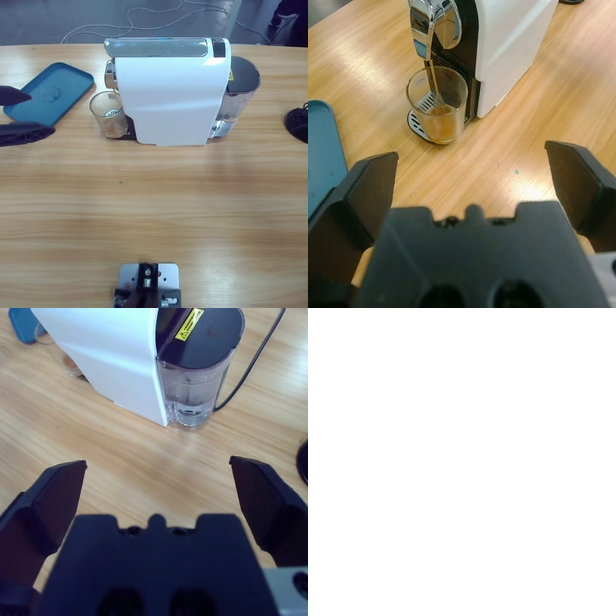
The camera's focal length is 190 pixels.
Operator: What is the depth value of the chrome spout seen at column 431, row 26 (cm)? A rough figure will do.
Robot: 18 cm
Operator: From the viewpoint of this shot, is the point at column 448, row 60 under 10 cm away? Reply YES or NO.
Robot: NO
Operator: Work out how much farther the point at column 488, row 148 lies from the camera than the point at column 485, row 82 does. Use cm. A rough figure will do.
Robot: 7 cm
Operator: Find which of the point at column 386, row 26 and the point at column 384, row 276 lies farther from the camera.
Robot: the point at column 386, row 26
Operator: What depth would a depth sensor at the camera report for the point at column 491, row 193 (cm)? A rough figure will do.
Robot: 30 cm
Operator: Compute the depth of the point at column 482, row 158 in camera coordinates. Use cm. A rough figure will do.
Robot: 32 cm
